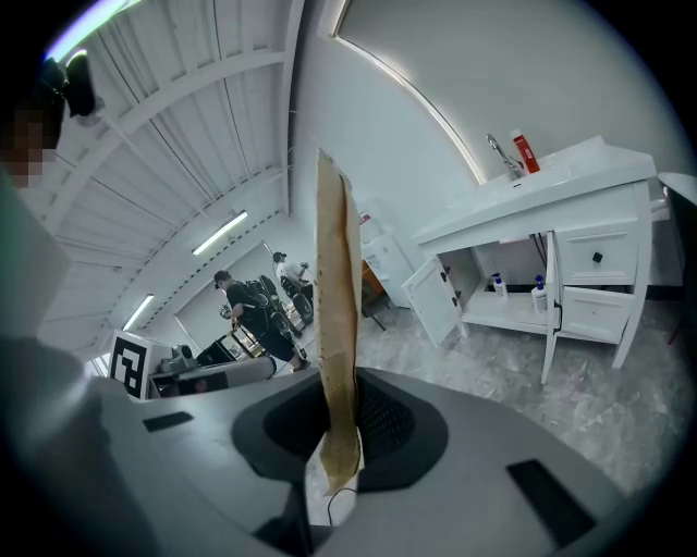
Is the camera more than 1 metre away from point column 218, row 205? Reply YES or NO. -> YES.
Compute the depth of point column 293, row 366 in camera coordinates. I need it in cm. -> 204.9 centimetres.
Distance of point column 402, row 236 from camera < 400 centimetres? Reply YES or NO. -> YES.
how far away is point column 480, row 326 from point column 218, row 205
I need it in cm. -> 360.2 centimetres.
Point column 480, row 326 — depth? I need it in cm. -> 98.4 centimetres.
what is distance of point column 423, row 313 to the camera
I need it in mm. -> 825 millimetres.
